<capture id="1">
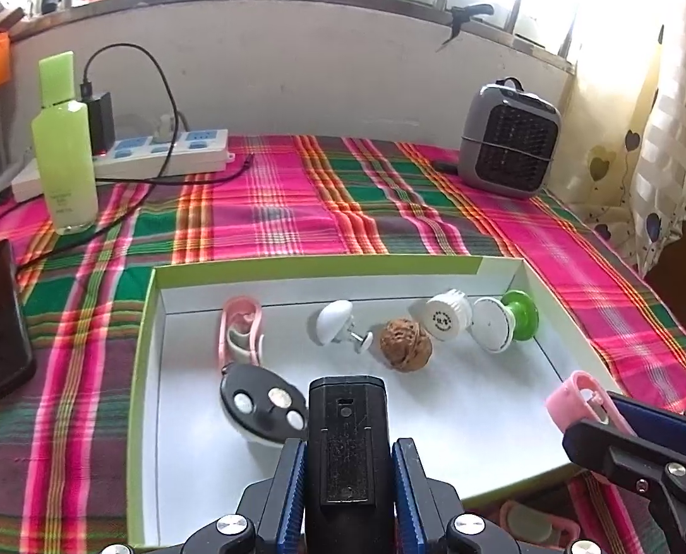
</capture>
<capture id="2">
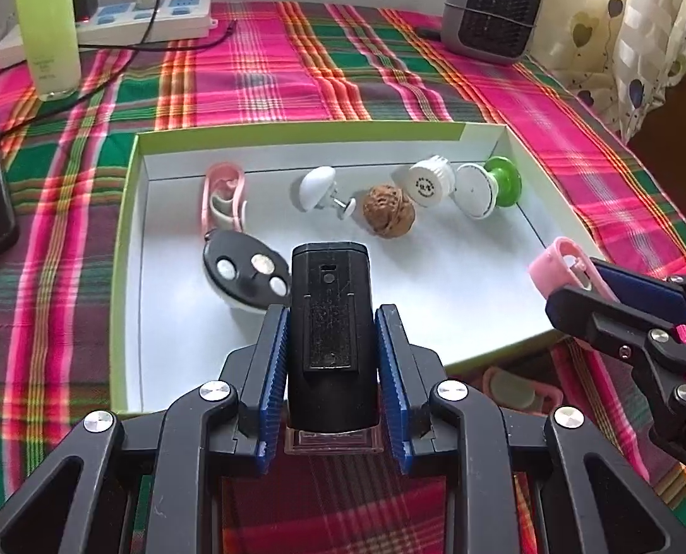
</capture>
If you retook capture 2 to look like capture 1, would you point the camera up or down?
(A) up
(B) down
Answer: A
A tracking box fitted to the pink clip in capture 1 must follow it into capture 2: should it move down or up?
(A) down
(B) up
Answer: B
